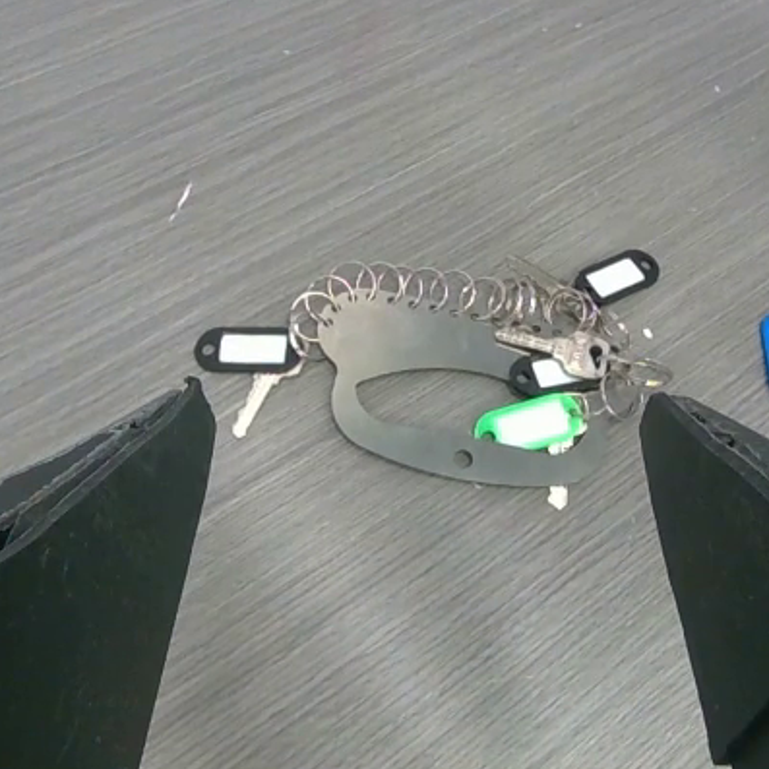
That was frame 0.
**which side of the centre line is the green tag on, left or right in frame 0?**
Right.

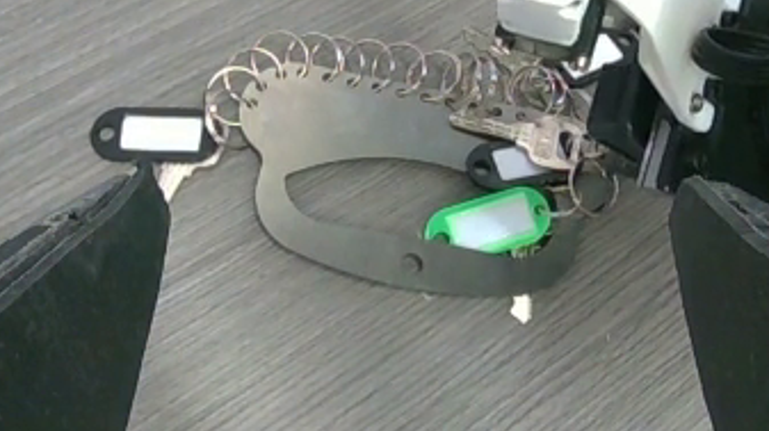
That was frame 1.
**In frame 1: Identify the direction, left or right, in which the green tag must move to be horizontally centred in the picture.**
Left.

